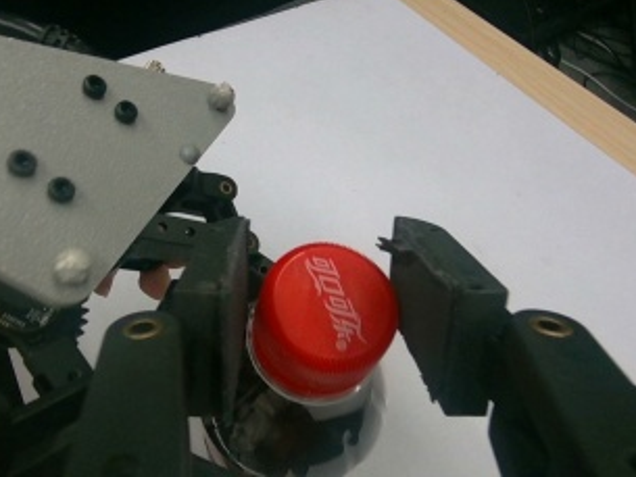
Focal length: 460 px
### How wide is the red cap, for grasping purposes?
32 mm

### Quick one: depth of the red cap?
104 mm

